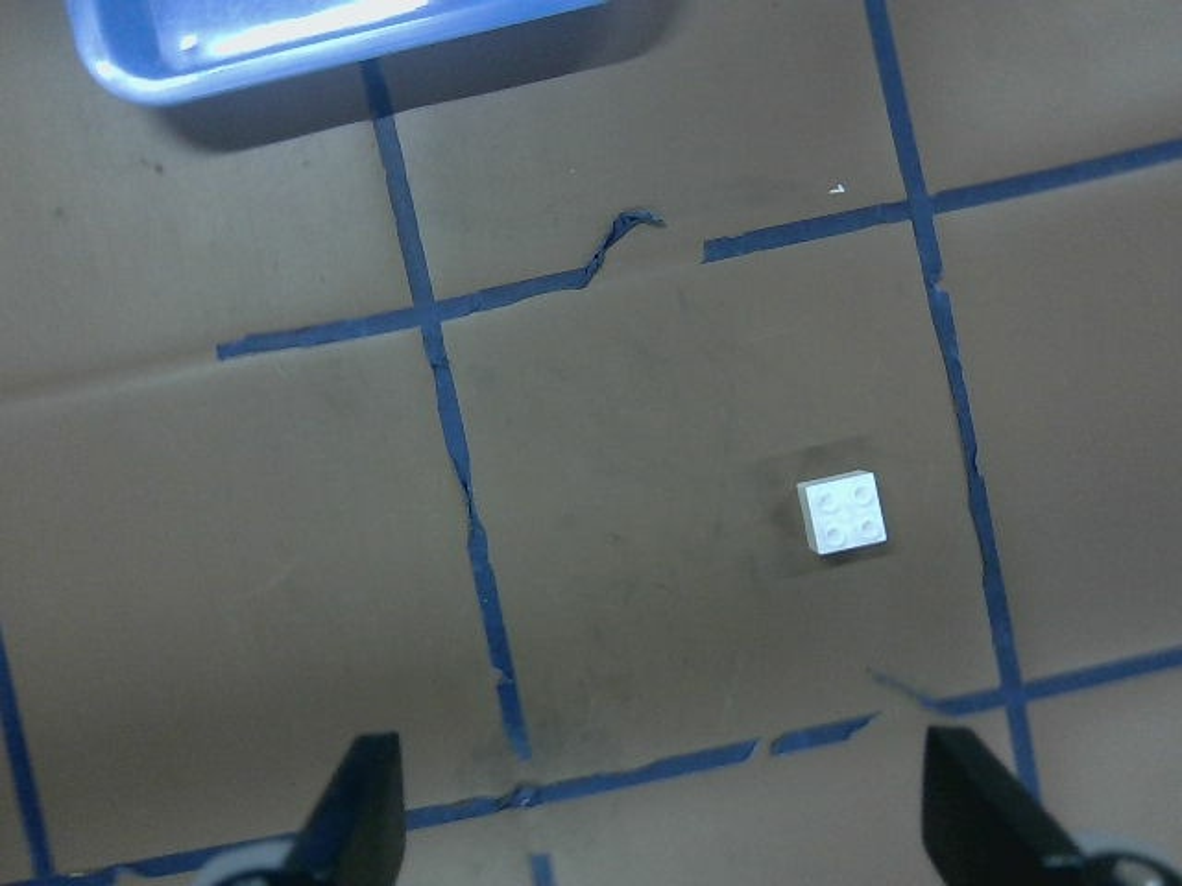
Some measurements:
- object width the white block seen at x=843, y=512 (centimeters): 3.5
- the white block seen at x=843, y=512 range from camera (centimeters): 39.0
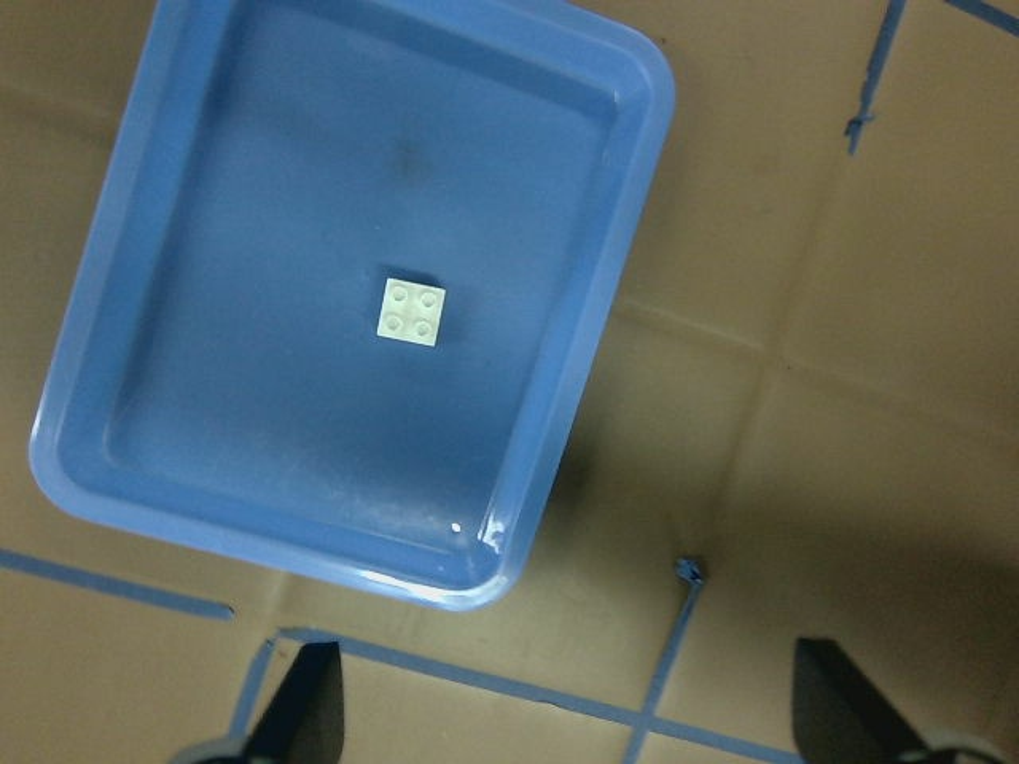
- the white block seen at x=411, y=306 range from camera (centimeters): 40.5
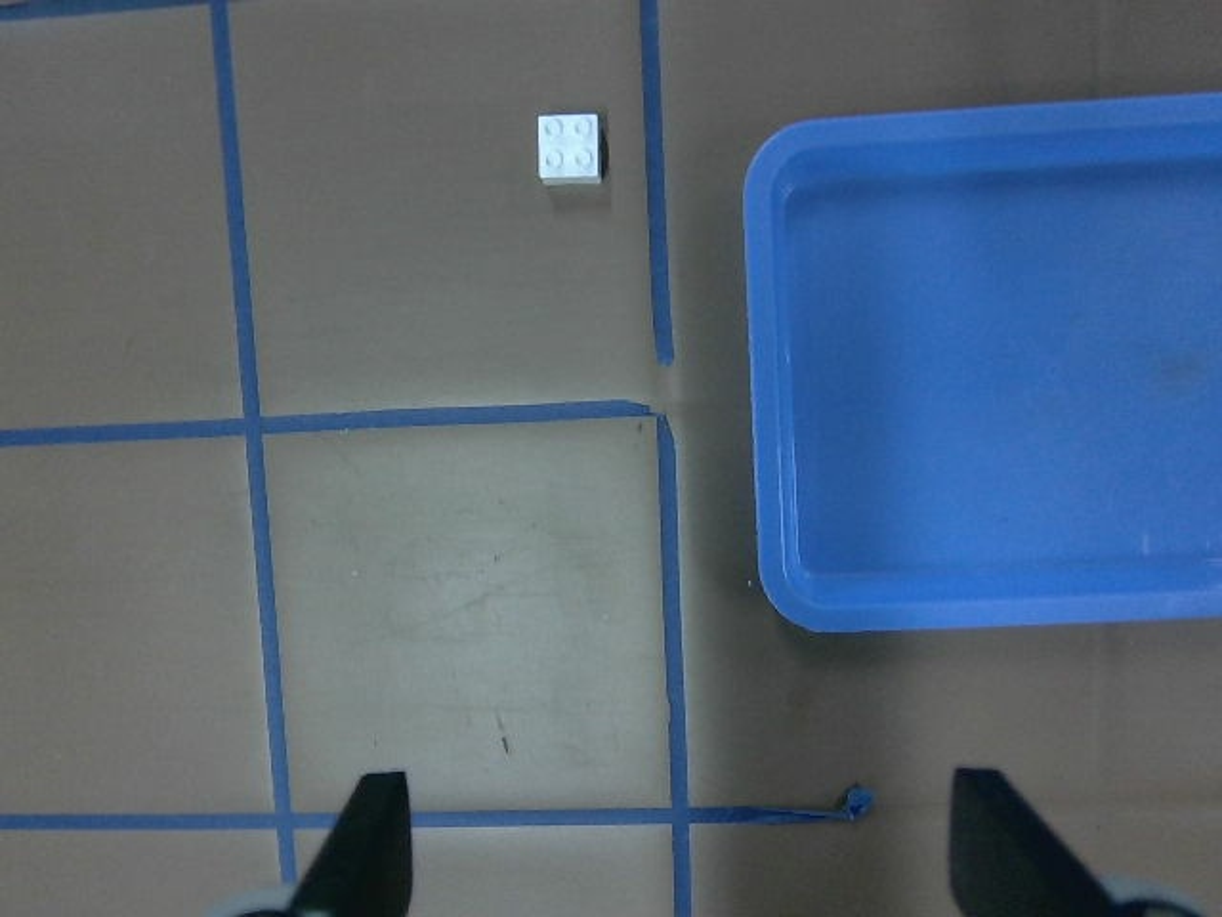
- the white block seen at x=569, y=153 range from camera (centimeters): 48.4
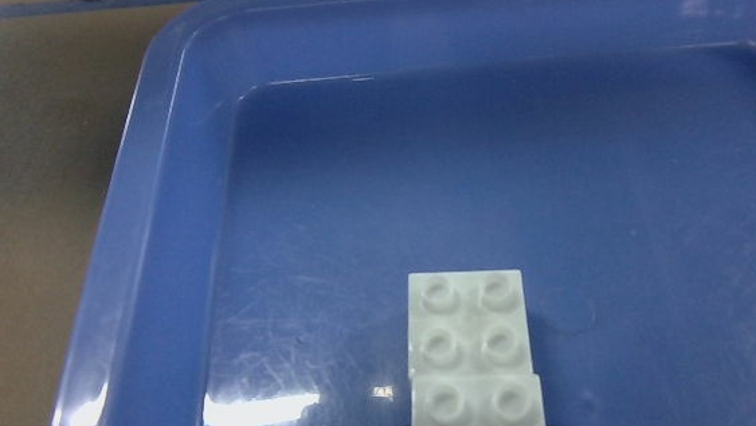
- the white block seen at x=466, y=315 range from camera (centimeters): 17.0
